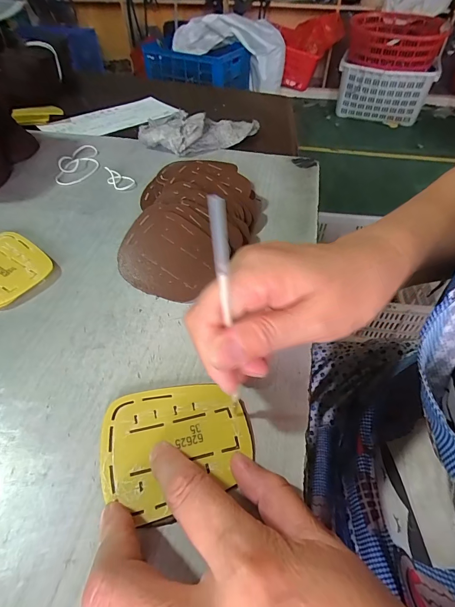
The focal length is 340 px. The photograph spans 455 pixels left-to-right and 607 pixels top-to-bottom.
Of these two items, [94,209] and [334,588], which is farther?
[94,209]

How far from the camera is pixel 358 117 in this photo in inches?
95.91

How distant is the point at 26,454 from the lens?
0.191 metres

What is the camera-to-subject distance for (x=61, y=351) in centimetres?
23.6

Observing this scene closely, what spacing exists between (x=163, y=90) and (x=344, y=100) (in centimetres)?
219.7

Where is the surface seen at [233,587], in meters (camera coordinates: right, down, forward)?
(0.002, 0.097, 0.115)

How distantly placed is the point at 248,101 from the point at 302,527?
65.1cm

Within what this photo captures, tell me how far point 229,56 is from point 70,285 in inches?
92.96

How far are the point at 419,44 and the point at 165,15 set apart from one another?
5.084 feet

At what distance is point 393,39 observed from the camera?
2119 mm

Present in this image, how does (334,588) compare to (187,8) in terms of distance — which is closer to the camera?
(334,588)

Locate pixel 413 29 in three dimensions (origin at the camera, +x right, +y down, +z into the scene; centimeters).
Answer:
(116.2, -170.9, 210.8)

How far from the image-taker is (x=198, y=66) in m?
2.147

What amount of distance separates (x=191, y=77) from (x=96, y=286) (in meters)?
2.479

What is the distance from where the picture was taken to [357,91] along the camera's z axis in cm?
227.0

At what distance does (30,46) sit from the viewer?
564 mm

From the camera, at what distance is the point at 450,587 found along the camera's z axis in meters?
0.188

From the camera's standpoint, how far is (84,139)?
46.6cm

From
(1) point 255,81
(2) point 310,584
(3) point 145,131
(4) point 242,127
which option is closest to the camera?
(2) point 310,584

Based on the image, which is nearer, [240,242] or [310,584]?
[310,584]

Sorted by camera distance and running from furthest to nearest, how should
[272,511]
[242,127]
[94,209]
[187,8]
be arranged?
[187,8], [242,127], [94,209], [272,511]

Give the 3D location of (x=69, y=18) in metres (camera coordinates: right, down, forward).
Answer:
(-0.951, -1.715, 2.034)

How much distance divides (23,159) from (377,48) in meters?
2.473
